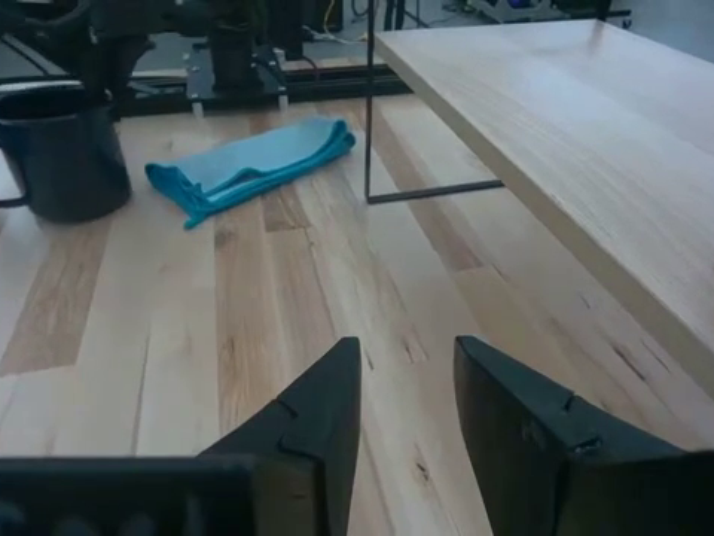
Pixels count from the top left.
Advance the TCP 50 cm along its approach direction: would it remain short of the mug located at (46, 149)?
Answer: Nope
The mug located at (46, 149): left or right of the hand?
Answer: Left
